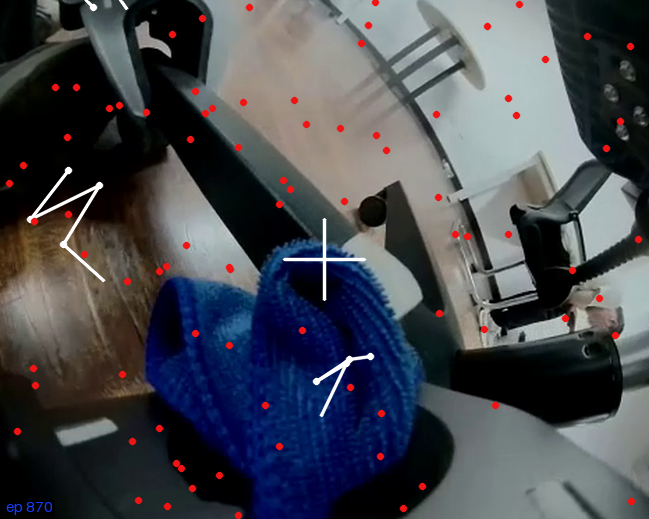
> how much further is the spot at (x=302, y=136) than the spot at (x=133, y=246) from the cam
22.5 cm.
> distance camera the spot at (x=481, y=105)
161.5 cm.
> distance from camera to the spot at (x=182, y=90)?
9.2 cm.
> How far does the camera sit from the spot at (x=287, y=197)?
9.5 cm.
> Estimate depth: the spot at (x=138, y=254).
14.6 cm.
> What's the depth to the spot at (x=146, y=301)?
14.2 cm.
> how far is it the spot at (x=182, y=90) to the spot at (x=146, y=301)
16.1 cm.
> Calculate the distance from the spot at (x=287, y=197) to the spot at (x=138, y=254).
15.5 cm.
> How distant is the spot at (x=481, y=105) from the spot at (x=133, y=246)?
282.2 cm.
